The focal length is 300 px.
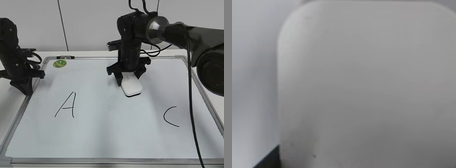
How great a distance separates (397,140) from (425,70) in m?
0.03

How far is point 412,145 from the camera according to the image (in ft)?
0.33

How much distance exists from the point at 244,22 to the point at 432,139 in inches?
3.51

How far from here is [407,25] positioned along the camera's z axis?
93 mm

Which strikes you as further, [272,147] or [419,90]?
[272,147]

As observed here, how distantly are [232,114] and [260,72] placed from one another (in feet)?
0.08

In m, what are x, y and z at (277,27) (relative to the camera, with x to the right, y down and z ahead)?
(-0.027, -0.024, 0.132)

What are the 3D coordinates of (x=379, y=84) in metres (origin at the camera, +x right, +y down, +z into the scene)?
(0.012, 0.000, 0.099)

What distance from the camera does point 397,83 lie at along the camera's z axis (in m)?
0.10

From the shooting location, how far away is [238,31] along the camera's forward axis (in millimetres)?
133

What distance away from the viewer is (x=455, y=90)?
96 millimetres

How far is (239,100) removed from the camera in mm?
139

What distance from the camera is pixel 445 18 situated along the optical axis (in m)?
0.09

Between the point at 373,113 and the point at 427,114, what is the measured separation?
0.058 feet

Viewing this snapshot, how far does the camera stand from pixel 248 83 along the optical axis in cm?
13.7

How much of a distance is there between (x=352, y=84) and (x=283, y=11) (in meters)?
0.05

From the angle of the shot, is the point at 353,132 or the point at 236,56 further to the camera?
the point at 236,56

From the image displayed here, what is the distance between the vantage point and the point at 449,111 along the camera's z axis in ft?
0.32

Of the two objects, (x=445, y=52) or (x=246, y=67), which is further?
(x=246, y=67)

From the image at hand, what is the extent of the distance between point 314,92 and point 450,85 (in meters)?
0.04

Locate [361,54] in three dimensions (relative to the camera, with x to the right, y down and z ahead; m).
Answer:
(0.006, -0.009, 0.097)
